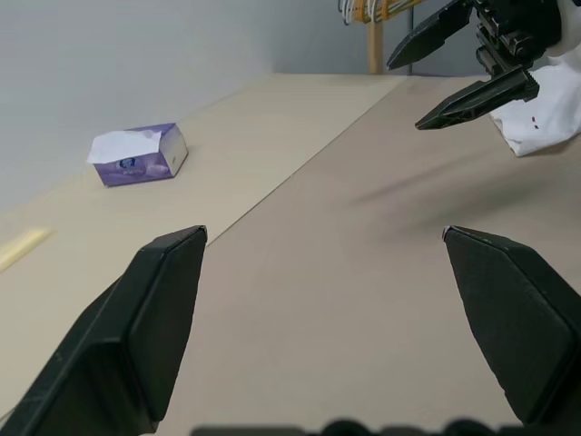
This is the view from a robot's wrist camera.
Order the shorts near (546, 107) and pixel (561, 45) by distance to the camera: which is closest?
Pixel (561, 45)
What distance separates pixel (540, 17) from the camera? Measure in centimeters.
About 23.6 cm
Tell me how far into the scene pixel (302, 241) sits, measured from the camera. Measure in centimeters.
About 36.4 cm
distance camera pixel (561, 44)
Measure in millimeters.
About 240 mm
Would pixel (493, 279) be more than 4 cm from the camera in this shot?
Yes
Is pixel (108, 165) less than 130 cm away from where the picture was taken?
Yes
